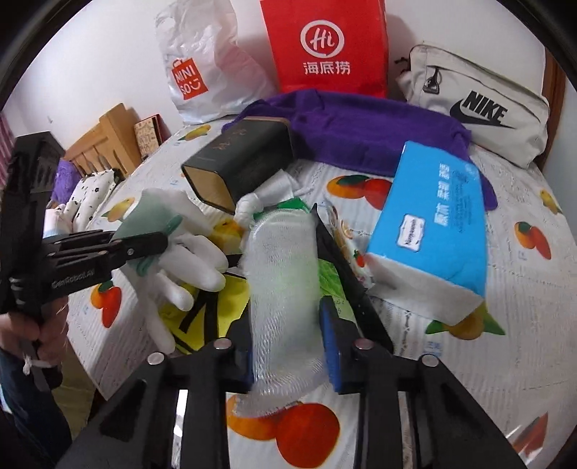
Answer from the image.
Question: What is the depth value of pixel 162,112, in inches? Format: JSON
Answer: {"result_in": 24.6}

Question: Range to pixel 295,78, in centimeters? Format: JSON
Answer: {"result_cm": 37.3}

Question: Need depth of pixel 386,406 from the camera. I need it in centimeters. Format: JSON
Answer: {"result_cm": 4.7}

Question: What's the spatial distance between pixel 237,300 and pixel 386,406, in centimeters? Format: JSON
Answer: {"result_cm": 12.8}

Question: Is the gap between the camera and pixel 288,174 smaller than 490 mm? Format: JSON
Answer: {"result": true}

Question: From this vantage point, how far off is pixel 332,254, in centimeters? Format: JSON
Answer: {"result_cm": 16.6}

